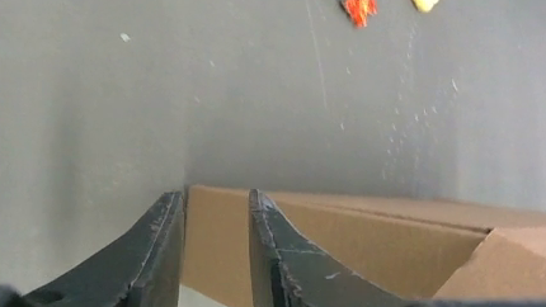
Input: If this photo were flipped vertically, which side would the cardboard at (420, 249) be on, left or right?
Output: right
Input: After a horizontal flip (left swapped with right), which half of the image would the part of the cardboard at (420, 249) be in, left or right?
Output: left
